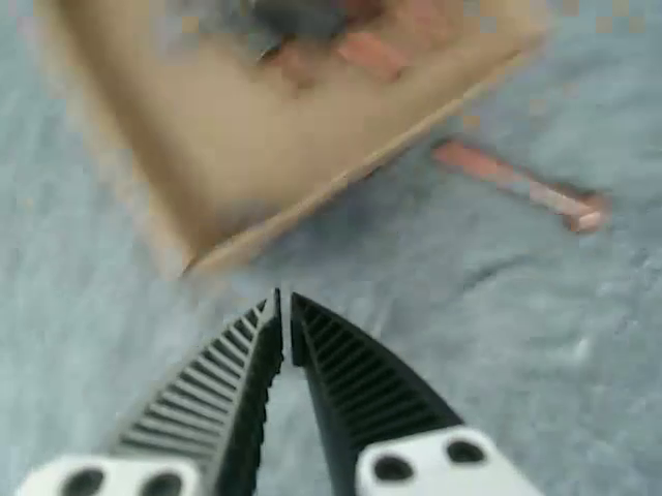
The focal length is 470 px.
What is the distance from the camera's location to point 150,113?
0.197 m

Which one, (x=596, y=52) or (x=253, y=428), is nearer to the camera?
(x=253, y=428)

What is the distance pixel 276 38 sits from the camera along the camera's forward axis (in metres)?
0.193

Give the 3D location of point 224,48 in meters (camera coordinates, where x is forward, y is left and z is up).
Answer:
(0.198, 0.041, 0.083)

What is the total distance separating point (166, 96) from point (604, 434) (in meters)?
0.228

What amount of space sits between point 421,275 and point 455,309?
1.9cm

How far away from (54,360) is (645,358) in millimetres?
239

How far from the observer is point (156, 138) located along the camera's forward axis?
196mm

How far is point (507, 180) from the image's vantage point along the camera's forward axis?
182 mm

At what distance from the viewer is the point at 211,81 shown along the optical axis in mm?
198

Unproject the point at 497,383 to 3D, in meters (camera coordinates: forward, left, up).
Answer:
(0.188, -0.070, -0.055)

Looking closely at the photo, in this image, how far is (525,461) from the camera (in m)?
0.192

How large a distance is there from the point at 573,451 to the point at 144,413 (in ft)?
0.587

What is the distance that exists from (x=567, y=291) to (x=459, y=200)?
0.177ft

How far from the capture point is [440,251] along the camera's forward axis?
0.602 ft

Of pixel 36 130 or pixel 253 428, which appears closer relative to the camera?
pixel 253 428

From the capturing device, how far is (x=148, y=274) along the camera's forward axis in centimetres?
19.4

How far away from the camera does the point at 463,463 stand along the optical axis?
7.6 centimetres

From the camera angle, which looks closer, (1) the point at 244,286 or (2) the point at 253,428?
(2) the point at 253,428

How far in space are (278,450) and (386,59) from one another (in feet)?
0.539

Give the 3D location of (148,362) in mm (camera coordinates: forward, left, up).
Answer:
(194, 72, -48)
